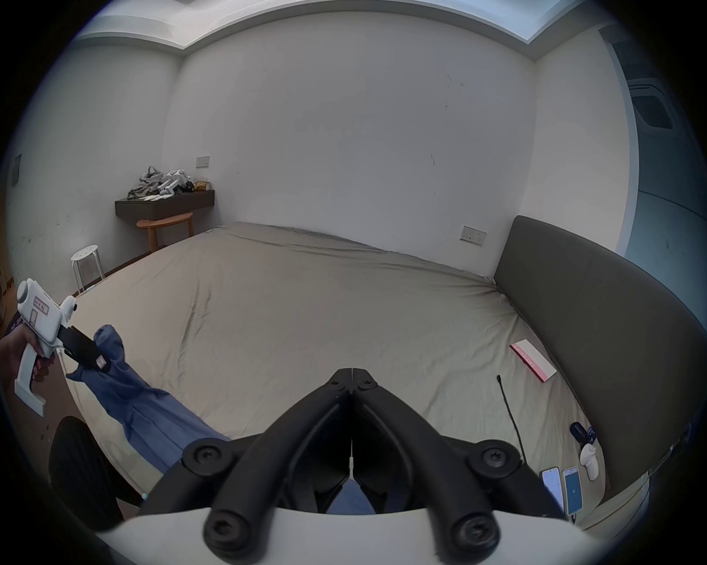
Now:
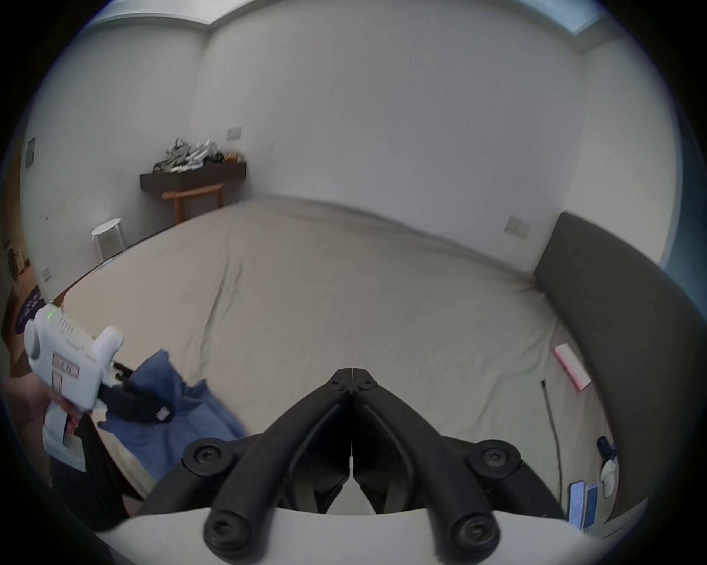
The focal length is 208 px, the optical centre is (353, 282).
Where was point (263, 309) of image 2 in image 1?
[230, 327]
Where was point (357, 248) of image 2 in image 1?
[315, 269]
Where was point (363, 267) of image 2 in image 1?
[319, 286]
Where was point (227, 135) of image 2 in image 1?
[196, 163]
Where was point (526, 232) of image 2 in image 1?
[481, 239]
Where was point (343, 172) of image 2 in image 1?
[303, 197]
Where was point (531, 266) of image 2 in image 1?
[489, 271]
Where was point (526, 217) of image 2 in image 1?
[480, 224]
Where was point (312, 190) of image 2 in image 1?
[276, 216]
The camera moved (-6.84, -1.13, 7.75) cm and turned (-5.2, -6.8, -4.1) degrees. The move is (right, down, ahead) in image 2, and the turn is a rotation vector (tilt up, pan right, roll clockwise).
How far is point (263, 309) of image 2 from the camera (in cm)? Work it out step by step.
Match in image 1: (230, 327)
Lens distortion: too large to triangulate
Estimated depth ≈ 48.1 cm
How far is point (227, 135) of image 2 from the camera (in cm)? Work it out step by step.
Match in image 1: (196, 163)
Lens distortion: too large to triangulate
Estimated depth ≈ 126.0 cm
